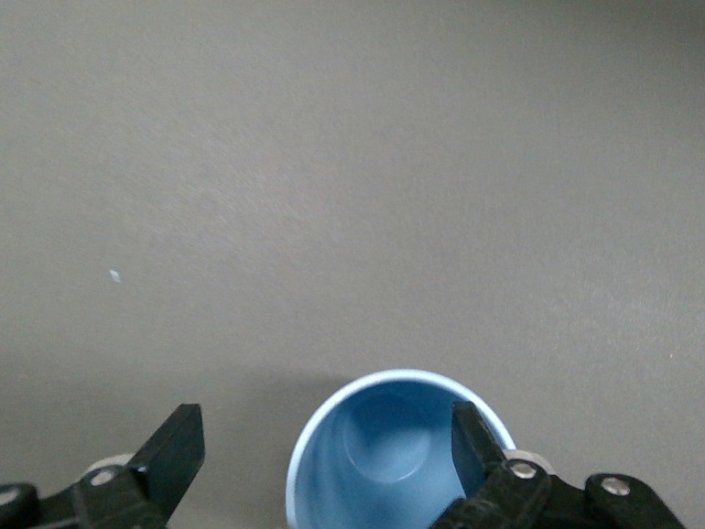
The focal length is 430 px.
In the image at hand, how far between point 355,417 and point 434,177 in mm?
155

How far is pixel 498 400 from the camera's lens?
0.812ft

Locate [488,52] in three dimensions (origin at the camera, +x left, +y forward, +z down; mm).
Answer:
(-91, 290, -149)

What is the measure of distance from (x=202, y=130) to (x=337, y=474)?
0.229m

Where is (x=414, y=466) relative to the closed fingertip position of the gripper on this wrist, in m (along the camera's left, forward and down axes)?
(-0.043, 0.073, 0.048)

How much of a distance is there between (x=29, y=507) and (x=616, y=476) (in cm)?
13.7

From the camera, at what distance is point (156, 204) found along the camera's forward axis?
274 millimetres

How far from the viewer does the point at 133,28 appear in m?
0.299

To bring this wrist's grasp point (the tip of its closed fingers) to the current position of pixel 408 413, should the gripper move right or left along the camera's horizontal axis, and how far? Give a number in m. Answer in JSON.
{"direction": "right", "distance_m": 0.040}

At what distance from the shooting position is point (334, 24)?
0.973 feet

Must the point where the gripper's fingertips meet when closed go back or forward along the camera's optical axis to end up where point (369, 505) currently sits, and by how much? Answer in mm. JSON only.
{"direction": "forward", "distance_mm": 60}

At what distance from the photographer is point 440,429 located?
0.239 meters

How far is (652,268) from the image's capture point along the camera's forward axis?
261 millimetres

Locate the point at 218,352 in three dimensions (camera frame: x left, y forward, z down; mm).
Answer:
(82, 256, 50)

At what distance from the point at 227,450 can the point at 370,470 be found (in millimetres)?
83

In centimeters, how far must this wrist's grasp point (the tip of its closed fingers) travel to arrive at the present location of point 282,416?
9.3

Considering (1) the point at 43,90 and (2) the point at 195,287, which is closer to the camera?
(2) the point at 195,287

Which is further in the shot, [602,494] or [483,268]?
[483,268]

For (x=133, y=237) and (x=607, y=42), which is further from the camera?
(x=607, y=42)

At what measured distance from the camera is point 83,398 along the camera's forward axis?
0.827 ft

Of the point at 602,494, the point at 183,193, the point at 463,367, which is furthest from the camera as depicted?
the point at 183,193

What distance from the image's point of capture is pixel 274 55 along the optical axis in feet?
0.961

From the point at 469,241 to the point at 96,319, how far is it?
0.236 metres

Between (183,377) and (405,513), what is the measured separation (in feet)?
0.483

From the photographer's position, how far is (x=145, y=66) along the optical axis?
0.293 meters

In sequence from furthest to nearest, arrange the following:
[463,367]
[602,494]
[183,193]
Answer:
[183,193] > [463,367] > [602,494]

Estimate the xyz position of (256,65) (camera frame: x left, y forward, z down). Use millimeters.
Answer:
(69, 292, -140)
